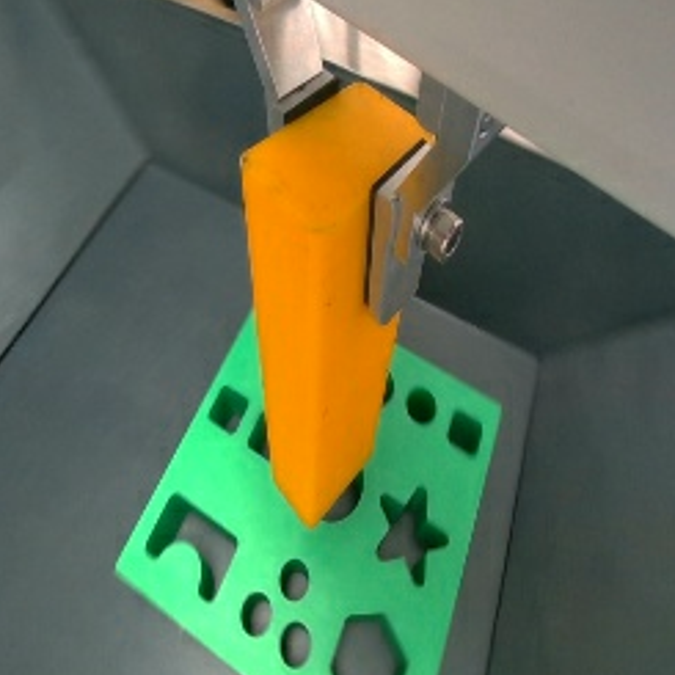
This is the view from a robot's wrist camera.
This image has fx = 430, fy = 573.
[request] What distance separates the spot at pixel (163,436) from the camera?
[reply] 0.398 metres
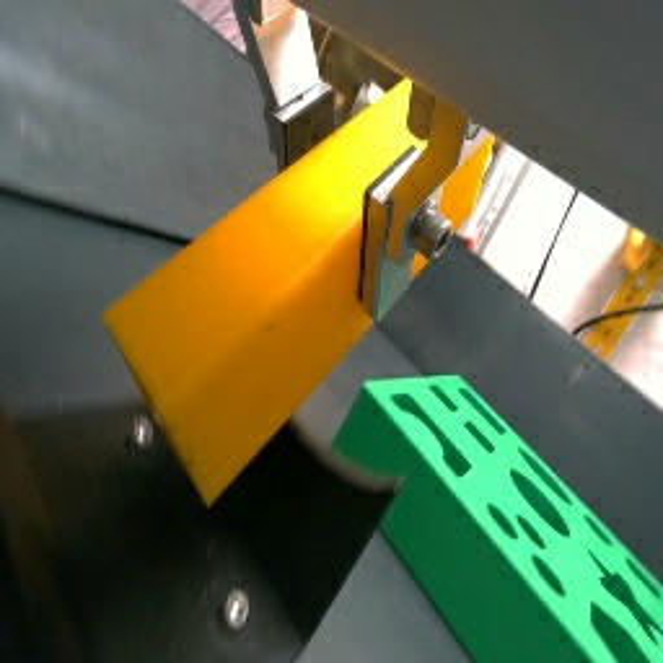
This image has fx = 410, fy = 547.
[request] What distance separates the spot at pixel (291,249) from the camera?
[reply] 0.110 metres
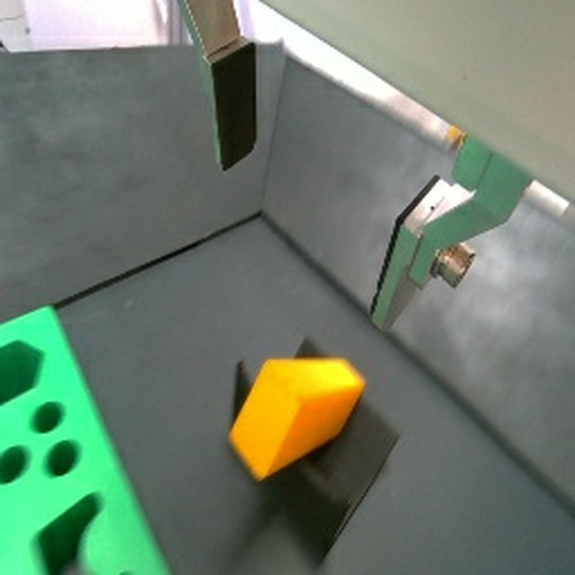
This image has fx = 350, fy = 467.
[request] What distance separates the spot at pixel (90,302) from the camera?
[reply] 0.408 metres
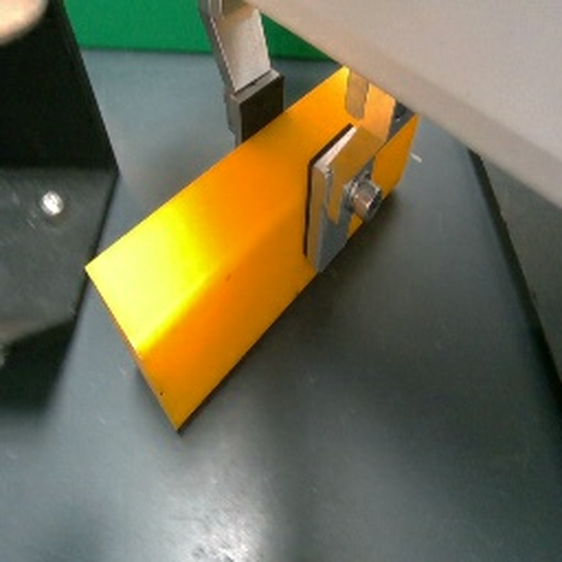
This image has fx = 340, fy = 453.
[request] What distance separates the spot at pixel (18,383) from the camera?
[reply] 0.142 metres
